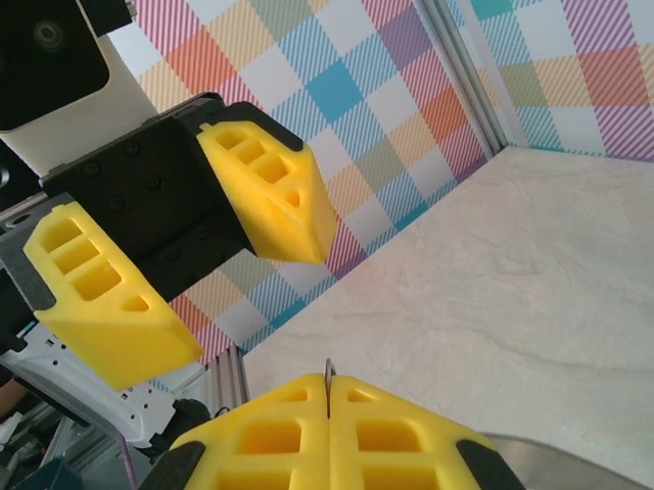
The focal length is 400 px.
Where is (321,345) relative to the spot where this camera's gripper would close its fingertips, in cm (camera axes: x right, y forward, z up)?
(-0.3, 59.9, -13.6)

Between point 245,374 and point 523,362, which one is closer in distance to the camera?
point 523,362

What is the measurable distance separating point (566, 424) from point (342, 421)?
1.345 feet

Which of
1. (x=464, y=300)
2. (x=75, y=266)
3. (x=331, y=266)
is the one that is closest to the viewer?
(x=75, y=266)

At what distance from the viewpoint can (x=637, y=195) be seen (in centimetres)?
54.0

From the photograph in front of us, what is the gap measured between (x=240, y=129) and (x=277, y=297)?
0.743m

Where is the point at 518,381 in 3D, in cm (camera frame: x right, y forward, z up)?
(21.7, 44.0, -14.9)

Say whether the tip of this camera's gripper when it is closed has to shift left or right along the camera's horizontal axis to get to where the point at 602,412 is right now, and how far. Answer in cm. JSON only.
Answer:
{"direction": "right", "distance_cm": 25.9}

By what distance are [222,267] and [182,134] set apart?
68.0 cm

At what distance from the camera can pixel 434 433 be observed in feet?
0.214

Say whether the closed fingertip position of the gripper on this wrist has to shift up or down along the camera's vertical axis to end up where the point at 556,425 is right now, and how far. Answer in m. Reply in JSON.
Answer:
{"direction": "down", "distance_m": 0.138}

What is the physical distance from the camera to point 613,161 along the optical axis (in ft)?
2.020

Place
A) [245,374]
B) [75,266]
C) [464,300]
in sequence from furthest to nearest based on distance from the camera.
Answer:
[245,374] → [464,300] → [75,266]

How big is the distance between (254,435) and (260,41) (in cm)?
75.4

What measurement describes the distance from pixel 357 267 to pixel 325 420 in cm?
74.8

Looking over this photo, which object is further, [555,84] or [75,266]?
[555,84]

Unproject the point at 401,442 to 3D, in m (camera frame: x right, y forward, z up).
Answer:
(0.014, 0.071, -0.035)

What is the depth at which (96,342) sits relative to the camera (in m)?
0.100

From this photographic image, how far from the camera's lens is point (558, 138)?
28.56 inches

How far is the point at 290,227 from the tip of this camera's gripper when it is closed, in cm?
5.1

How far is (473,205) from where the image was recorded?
74.7 cm

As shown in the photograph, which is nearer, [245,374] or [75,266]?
[75,266]

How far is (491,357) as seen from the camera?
0.483 m

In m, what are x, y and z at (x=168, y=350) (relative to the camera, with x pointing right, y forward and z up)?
(-0.038, 0.100, -0.026)

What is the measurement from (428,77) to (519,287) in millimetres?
485

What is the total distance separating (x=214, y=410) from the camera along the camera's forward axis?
2.373 feet

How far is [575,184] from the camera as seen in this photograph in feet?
2.055
